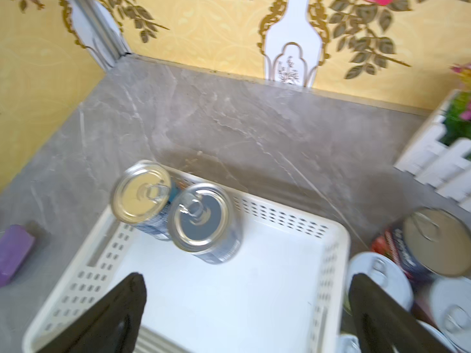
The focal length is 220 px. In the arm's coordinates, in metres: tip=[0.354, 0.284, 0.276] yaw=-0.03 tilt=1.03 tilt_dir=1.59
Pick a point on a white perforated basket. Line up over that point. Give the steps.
White perforated basket: at (262, 302)
Where the gripper would land: (260, 302)
Gap right in the image ≈ 0.002 m
Gap up in the image ≈ 0.000 m
Image right, in the arm's axes = (cos(yaw), sin(yaw)) = (cos(-0.03), sin(-0.03)) = (1.000, -0.030)
Image up, in the arm's axes = (-sin(yaw), cos(yaw)) = (0.030, 1.000)
Move = gap right · image right + gap up · image up = 0.002 · (1.000, -0.030) + 0.000 · (0.030, 1.000) = (0.002, 0.000) m
Goal = tip + move = (0.354, 0.284) + (0.002, 0.000) = (0.356, 0.284) m
Distance to move = √(0.002² + 0.000²) = 0.002 m
Lined up to begin with (within 0.02 m)? 0.002 < 0.02, so yes
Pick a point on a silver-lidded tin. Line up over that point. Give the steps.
Silver-lidded tin: at (204, 228)
Where the gripper would land: (260, 302)
Gap right in the image ≈ -0.065 m
Gap up in the image ≈ 0.071 m
Image right, in the arm's axes = (cos(yaw), sin(yaw)) = (cos(-0.03), sin(-0.03)) = (1.000, -0.030)
Image up, in the arm's axes = (-sin(yaw), cos(yaw)) = (0.030, 1.000)
Move = gap right · image right + gap up · image up = -0.065 · (1.000, -0.030) + 0.071 · (0.030, 1.000) = (-0.063, 0.073) m
Goal = tip + move = (0.354, 0.284) + (-0.063, 0.073) = (0.291, 0.357) m
Distance to move = √((-0.063)² + 0.073²) = 0.096 m
Lined up to begin with (within 0.02 m)? 0.096 ≥ 0.02, so no
